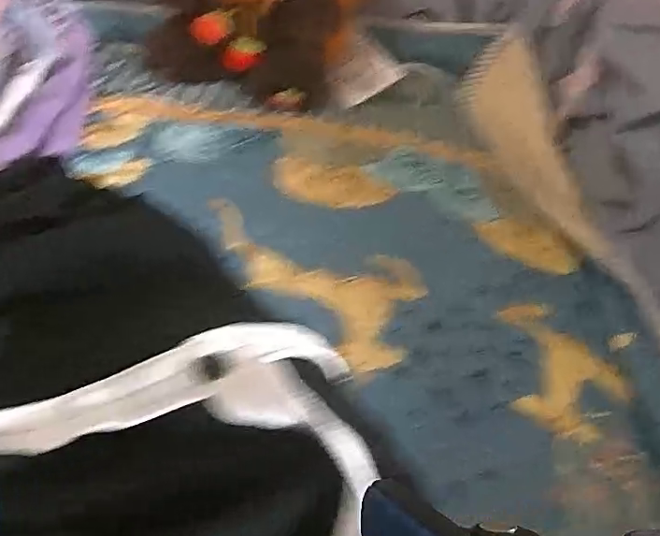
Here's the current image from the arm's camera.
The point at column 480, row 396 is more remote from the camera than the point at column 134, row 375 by 11.4 centimeters.
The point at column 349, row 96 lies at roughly 61.1 centimeters from the camera.
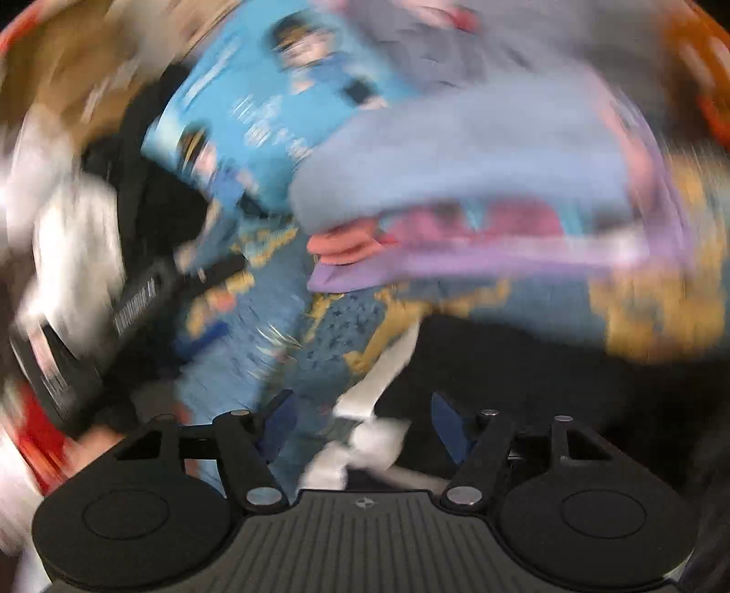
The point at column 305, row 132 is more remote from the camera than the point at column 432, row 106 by 16.1 centimeters.
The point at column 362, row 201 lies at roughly 27.8 centimeters from the camera.
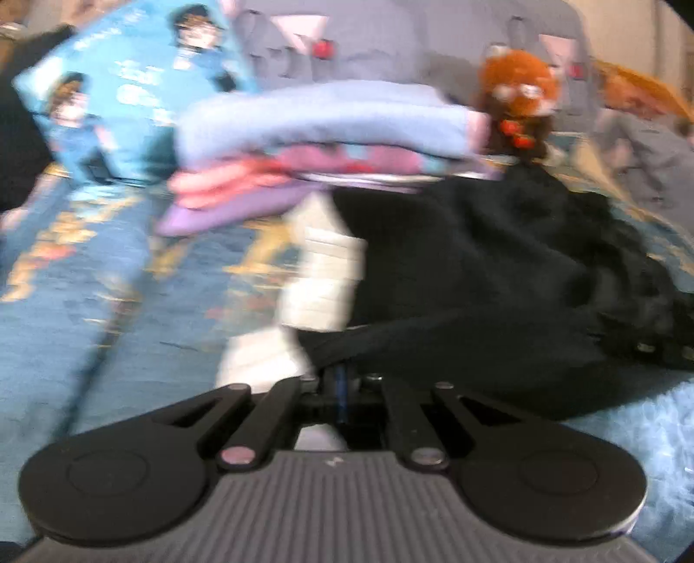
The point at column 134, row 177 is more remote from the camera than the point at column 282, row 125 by 14.5 centimeters.
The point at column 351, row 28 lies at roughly 48.8 centimeters from the camera.
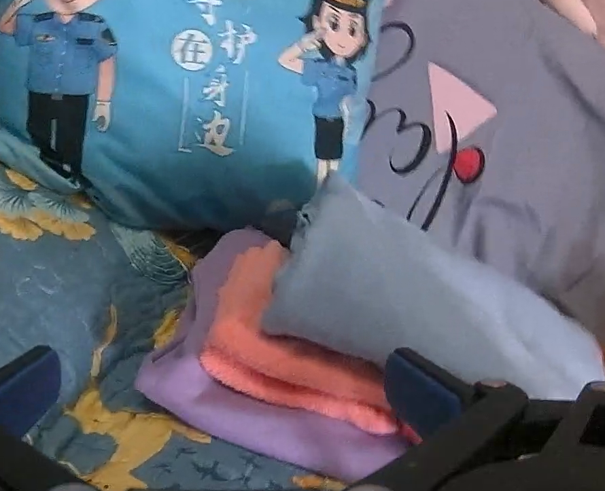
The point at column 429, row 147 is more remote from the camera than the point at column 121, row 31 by 25.0 centimeters.
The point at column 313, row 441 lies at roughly 28.0 centimeters from the camera.
